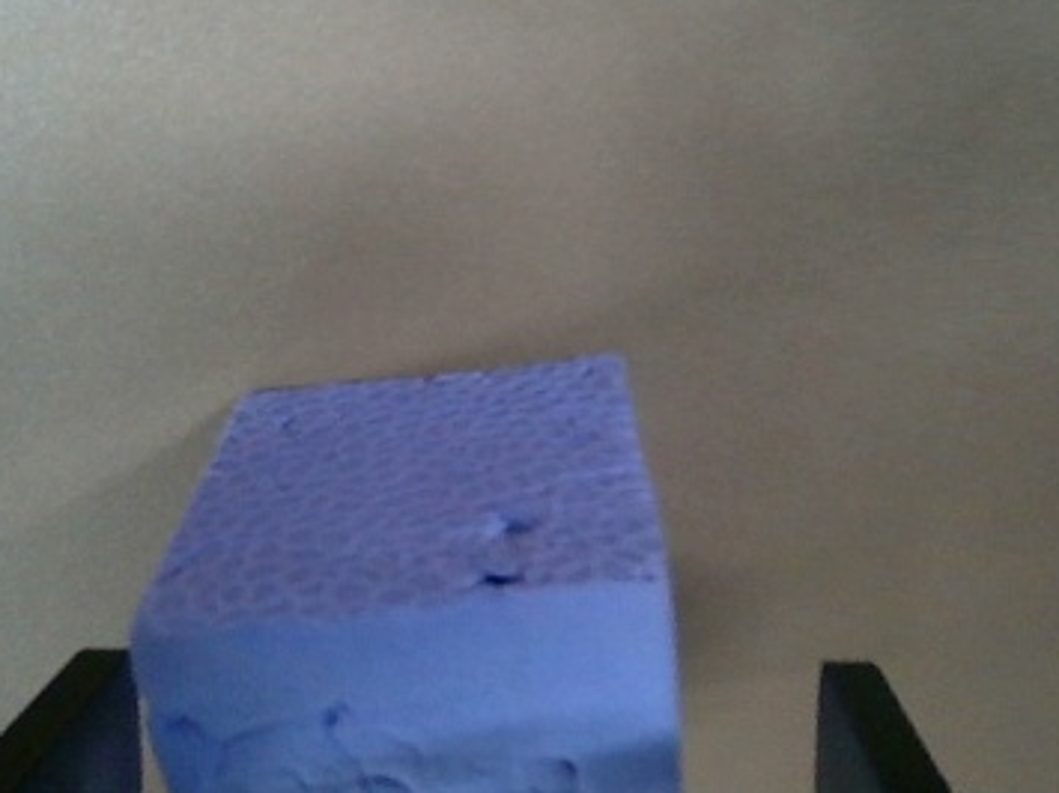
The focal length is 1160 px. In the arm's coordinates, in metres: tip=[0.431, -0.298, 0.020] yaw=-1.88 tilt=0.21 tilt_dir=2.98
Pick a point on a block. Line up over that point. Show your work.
Block: pixel (407, 627)
Spot straight below the gripper: (479, 721)
Offset right in the image ≈ -0.006 m
Offset up in the image ≈ 0.037 m
Image right, in the arm's axes = (cos(yaw), sin(yaw)) = (cos(-1.88), sin(-1.88)) = (-0.304, -0.953)
Image up, in the arm's axes = (-sin(yaw), cos(yaw)) = (0.953, -0.304)
Move = offset right × image right + offset up × image up = -0.006 × (-0.304, -0.953) + 0.037 × (0.953, -0.304) = (0.037, -0.006) m
New position = tip + move = (0.431, -0.298) + (0.037, -0.006) = (0.468, -0.304) m
Distance to move = √(0.037² + (-0.006)²) = 0.037 m
Already lined up (within 0.02 m)? 0.037 ≥ 0.02, so no
